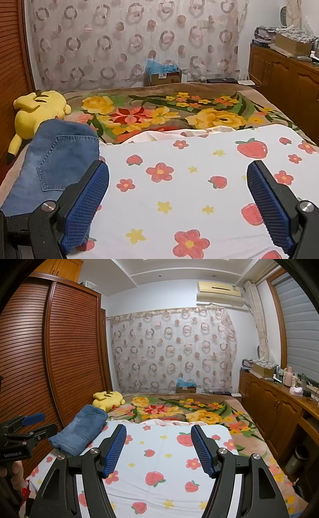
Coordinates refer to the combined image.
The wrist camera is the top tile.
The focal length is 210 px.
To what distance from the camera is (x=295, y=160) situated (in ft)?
1.332

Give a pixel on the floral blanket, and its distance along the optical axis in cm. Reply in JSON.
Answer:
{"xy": [183, 112], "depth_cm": 116.8}

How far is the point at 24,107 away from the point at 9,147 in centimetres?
20.5

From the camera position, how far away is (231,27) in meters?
1.868

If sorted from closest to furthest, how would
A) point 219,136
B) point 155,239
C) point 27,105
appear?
point 155,239, point 219,136, point 27,105

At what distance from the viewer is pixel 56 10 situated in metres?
1.602

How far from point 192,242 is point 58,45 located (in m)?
2.075

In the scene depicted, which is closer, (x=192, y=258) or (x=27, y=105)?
(x=192, y=258)

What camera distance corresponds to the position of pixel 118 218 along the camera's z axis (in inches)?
12.53

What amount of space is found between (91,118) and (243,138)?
2.786 feet

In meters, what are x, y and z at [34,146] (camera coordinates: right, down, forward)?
(-0.261, 0.040, 0.386)

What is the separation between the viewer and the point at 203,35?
191.6 centimetres

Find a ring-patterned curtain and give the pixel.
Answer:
[135,10]

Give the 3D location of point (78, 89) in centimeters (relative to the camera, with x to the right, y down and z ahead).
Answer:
(-84.1, -39.4, 203.9)

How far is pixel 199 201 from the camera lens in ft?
1.128

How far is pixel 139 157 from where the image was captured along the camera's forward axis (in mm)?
448

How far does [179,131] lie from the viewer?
84.6 centimetres

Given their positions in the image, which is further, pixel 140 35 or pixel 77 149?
pixel 140 35

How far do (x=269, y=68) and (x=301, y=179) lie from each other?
176.3cm
